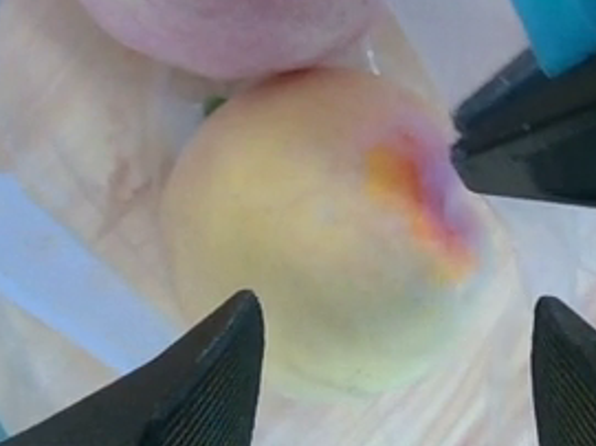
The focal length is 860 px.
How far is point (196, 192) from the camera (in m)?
0.202
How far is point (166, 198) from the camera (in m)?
0.216
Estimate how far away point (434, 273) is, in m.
0.193
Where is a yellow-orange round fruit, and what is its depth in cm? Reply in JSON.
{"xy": [315, 196], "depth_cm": 19.1}
